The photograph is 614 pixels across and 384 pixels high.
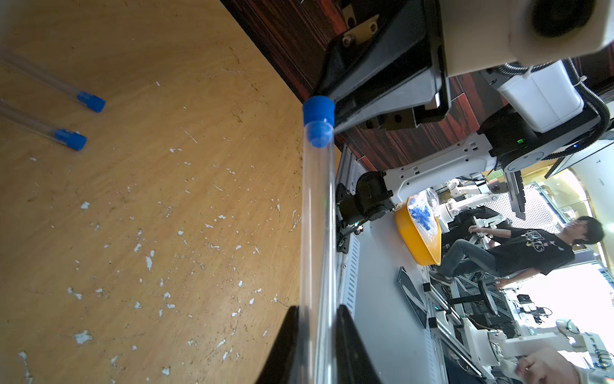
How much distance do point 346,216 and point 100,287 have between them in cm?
43.3

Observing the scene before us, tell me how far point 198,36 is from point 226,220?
1.259 ft

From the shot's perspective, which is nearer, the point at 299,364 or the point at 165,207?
the point at 299,364

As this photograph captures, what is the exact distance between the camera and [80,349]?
18.6 centimetres

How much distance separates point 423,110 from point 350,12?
3.10 inches

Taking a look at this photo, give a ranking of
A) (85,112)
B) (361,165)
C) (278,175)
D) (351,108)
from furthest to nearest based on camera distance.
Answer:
(361,165) → (278,175) → (85,112) → (351,108)

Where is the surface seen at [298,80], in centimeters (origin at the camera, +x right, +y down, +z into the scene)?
(-5.1, -33.4, 67.5)

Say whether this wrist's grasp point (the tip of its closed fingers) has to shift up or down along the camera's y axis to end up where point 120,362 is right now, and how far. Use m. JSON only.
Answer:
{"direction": "down", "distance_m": 0.095}

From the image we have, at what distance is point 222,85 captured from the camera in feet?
1.47

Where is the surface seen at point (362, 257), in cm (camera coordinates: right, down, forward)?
(12.8, 15.6, 57.3)

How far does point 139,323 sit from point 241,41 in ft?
2.00

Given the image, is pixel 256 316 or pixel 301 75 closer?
pixel 256 316

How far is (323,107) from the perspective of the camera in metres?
0.11

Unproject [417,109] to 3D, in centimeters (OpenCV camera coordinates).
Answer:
(7.2, -5.6, 15.1)

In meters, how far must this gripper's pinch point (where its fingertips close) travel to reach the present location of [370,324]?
0.46

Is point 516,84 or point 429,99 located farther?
point 516,84

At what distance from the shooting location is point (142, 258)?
241 mm

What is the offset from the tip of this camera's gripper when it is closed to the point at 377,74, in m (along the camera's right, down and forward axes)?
(0.038, -0.117, 0.034)

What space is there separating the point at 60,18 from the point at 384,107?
0.42 meters

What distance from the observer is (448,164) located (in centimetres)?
41.6

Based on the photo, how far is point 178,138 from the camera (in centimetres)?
32.8

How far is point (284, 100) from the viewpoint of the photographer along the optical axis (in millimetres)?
610

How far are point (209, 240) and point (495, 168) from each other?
1.647ft

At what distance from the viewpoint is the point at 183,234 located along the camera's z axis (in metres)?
0.28

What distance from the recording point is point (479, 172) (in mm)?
410

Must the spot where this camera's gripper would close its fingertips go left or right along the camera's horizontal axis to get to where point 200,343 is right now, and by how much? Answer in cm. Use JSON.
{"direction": "left", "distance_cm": 13.3}

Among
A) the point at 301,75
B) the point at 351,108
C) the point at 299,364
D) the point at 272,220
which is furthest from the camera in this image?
the point at 301,75
